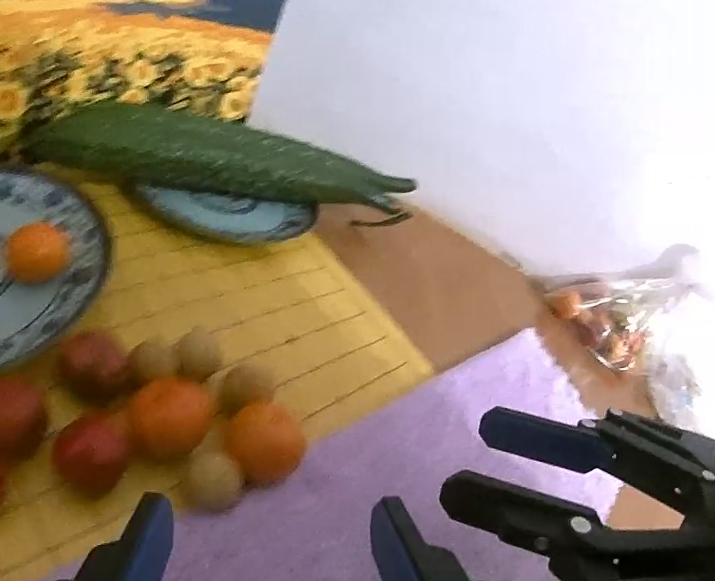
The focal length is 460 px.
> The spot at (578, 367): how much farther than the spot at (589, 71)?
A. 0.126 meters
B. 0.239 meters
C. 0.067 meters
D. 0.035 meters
C
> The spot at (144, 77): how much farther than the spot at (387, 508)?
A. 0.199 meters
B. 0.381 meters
A
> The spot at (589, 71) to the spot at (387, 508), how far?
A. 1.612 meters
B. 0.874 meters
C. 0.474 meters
C
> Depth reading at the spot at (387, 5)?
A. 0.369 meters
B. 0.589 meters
A
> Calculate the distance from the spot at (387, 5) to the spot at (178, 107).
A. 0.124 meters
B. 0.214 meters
B
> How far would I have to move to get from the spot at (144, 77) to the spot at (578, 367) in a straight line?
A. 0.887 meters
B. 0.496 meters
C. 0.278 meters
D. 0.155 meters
B
